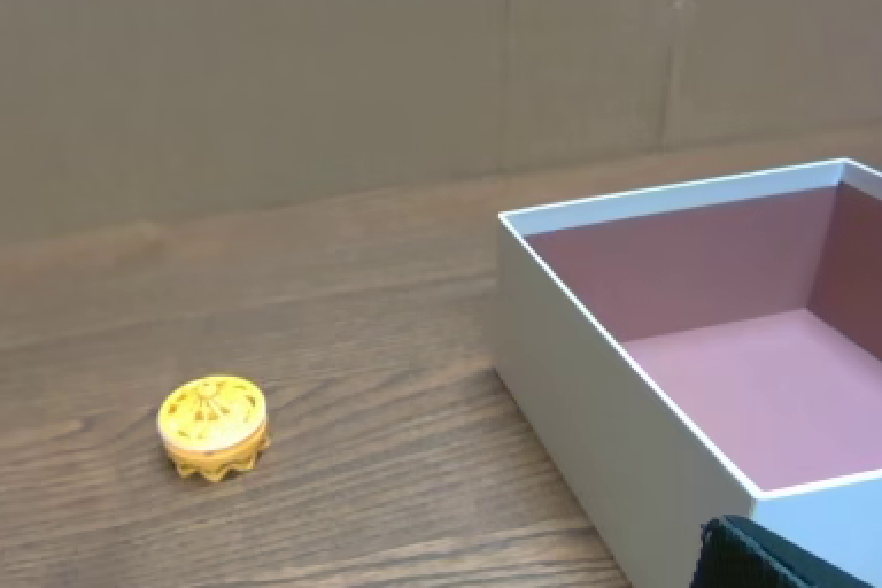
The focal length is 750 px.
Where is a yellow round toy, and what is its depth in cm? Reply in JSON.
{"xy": [214, 414], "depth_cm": 34.8}
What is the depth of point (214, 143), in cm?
57.9
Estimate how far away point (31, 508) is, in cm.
33.8
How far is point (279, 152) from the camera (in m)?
0.591
